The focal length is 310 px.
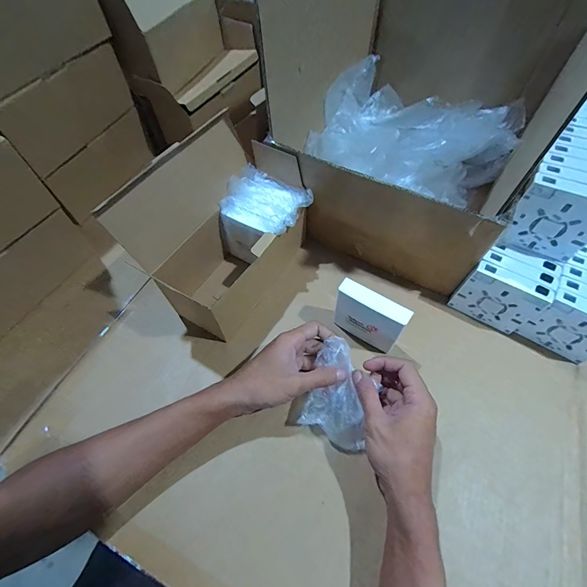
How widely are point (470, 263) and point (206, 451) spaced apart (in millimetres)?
384

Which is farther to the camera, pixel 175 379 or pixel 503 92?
pixel 503 92

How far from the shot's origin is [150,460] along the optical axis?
0.309 metres

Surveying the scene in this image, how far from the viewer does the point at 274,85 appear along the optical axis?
0.364m

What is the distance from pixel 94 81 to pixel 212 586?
0.645m

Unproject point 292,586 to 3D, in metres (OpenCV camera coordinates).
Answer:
(-0.001, 0.275, 0.294)

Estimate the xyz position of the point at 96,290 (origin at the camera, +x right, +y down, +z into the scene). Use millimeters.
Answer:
(-289, -4, 460)

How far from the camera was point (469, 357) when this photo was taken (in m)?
0.411

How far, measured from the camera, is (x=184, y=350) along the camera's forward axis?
414mm

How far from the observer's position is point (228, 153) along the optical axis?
1.349 ft

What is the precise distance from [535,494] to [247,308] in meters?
0.395

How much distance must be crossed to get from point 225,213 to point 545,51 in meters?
0.489

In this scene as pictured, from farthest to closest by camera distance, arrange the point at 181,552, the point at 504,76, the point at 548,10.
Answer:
the point at 504,76 > the point at 548,10 > the point at 181,552

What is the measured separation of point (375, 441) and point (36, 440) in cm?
37.6

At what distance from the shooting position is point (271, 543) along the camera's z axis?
12.31 inches

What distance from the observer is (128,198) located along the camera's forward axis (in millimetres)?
328

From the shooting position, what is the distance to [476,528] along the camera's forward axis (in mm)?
323

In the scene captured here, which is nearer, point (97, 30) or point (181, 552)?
point (181, 552)

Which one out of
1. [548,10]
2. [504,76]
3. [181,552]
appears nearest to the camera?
[181,552]

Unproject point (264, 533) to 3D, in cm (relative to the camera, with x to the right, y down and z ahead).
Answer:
(-2.9, 24.3, 31.7)

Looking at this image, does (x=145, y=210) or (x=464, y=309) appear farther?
(x=464, y=309)

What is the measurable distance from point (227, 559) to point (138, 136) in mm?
664

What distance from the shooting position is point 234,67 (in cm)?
57.8
